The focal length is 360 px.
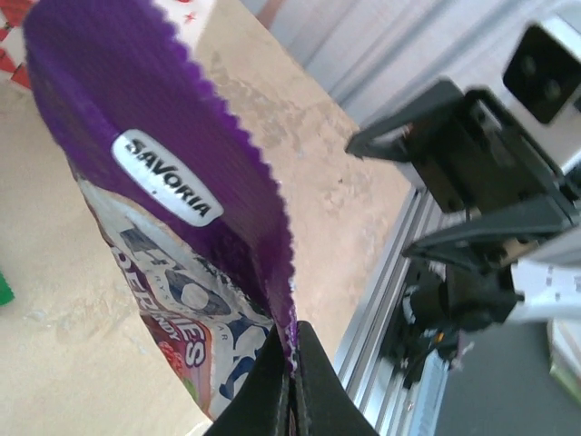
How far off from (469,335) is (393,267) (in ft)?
0.589

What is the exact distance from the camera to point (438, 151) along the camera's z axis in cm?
24.7

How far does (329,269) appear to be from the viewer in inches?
18.70

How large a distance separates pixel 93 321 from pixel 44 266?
0.062 metres

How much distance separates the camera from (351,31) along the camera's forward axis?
2.077ft

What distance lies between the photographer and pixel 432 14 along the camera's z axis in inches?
22.10

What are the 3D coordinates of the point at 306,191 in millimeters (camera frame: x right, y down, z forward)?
(28, -36, 514)

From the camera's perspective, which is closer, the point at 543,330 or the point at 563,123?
the point at 563,123

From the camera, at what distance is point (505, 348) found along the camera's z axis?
613 millimetres

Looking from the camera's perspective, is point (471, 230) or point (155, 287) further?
point (471, 230)

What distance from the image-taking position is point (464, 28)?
1.811 ft

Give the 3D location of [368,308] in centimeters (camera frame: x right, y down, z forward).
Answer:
(11.1, 12.6, 48.3)

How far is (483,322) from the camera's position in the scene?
16.52 inches

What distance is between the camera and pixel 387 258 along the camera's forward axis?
0.549m

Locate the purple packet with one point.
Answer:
(182,227)

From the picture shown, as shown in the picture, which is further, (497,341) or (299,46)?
(299,46)

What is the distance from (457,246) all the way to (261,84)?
43.9cm

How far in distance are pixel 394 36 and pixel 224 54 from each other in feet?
0.966
